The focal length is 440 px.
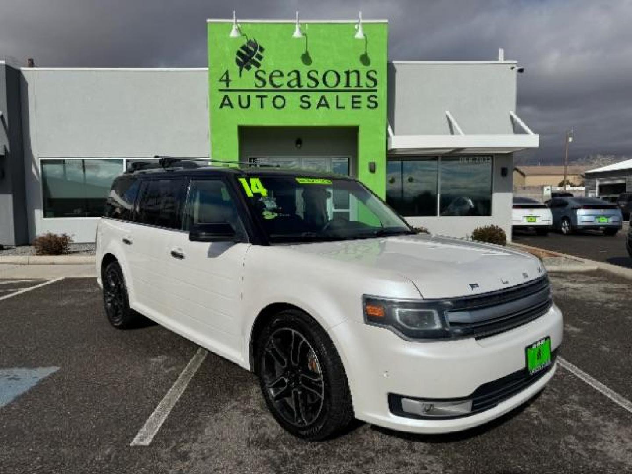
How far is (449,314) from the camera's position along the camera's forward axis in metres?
2.35

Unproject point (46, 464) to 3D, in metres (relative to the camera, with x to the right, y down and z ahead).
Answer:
(-1.60, 1.35, 2.59)

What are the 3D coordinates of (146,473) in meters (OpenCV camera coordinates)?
(-0.97, 1.36, 2.52)

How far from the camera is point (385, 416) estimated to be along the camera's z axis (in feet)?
7.80

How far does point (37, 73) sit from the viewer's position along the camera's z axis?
495 inches

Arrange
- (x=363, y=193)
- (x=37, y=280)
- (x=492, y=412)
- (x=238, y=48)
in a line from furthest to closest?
(x=238, y=48), (x=37, y=280), (x=363, y=193), (x=492, y=412)

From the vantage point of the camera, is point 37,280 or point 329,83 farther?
point 329,83

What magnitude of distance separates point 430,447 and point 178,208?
284cm

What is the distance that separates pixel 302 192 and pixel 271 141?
997cm

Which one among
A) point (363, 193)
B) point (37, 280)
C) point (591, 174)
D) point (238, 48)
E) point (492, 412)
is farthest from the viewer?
point (591, 174)

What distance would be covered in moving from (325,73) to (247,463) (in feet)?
36.3

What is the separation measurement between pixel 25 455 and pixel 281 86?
427 inches

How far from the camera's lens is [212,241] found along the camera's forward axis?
10.1ft

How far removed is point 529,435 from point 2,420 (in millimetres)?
3634

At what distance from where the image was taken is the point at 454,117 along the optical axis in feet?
42.8

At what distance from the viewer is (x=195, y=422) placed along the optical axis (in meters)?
3.08

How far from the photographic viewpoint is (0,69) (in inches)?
472

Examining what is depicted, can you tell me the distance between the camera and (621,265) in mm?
9570

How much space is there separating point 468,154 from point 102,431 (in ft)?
41.1

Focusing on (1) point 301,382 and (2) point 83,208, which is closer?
(1) point 301,382

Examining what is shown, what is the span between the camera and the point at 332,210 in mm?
3867

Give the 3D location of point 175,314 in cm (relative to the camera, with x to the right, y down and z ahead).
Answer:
(-125, 69, 390)

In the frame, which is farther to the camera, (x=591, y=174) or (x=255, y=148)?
(x=591, y=174)
